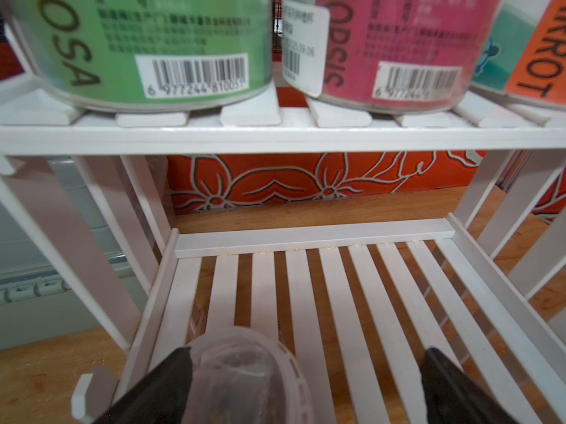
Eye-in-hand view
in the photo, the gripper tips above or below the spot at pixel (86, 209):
Below.
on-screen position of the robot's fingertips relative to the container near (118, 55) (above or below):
Below.
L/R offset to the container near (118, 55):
0.049m to the left.
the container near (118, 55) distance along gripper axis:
0.016m.
